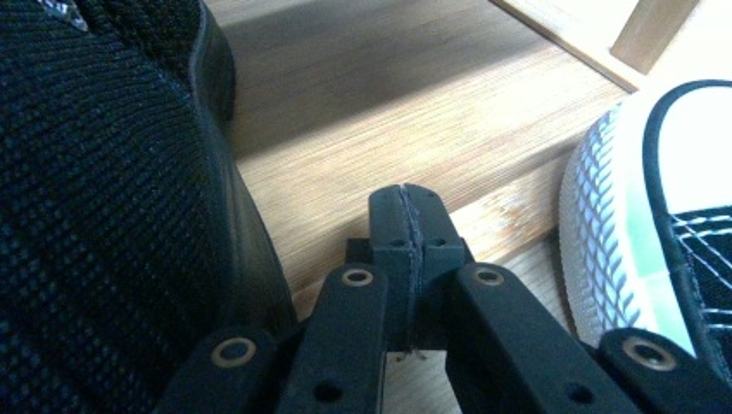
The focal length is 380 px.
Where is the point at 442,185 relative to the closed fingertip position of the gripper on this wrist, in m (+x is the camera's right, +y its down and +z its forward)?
(0.017, -0.014, 0.019)

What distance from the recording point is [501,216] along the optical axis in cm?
11.9

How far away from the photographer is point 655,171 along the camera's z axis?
8.5 centimetres

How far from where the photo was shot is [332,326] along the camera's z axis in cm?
5.8

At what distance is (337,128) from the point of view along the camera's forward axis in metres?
0.15

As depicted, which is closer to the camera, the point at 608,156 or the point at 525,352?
the point at 525,352

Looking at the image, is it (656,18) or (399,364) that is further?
(656,18)

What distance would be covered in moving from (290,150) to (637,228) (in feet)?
0.36

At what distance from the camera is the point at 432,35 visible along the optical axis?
0.602 ft

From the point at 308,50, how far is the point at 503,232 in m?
0.12

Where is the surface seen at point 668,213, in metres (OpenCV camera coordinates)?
(0.066, 0.001, 0.080)

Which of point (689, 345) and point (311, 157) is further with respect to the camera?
point (311, 157)

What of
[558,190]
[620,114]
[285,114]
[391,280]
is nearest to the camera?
[391,280]

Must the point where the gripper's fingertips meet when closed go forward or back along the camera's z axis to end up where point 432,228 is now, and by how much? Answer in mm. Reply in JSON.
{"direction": "back", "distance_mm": 32}

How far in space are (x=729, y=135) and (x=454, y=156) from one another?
7.3 centimetres

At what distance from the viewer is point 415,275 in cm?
7.6

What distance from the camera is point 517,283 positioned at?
68mm

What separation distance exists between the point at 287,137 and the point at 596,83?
0.439 feet

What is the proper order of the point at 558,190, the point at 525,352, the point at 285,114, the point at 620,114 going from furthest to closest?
1. the point at 285,114
2. the point at 558,190
3. the point at 620,114
4. the point at 525,352

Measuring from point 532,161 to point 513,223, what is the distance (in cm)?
3.3

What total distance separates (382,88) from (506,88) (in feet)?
0.17

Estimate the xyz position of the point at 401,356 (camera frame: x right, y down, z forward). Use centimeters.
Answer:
(0.9, 3.7, 9.3)

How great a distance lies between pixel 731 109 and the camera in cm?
9.1

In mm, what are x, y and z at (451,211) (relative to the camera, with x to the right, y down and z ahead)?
(29, 2, 125)

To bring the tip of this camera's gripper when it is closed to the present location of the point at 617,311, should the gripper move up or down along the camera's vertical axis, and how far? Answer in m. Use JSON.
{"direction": "down", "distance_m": 0.017}

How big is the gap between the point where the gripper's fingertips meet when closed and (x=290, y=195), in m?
0.04

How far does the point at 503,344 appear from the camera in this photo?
0.05 metres
